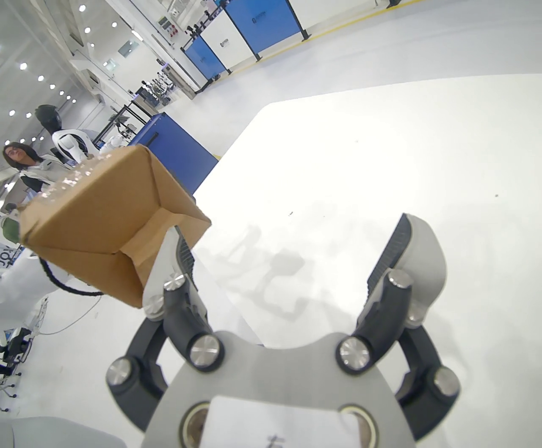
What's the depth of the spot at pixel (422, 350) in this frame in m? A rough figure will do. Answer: I'd say 0.07 m.
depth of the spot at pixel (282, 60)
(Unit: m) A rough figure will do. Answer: It's 3.24 m away.
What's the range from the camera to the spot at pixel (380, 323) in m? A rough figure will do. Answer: I'd estimate 0.06 m.
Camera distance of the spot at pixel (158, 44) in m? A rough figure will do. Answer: I'd estimate 4.37 m.
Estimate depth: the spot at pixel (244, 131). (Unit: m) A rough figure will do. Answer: Maybe 0.79 m.
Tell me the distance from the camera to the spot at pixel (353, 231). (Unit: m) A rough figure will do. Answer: 0.32 m.
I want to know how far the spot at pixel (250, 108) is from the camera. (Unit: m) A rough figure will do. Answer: I'd estimate 2.85 m.
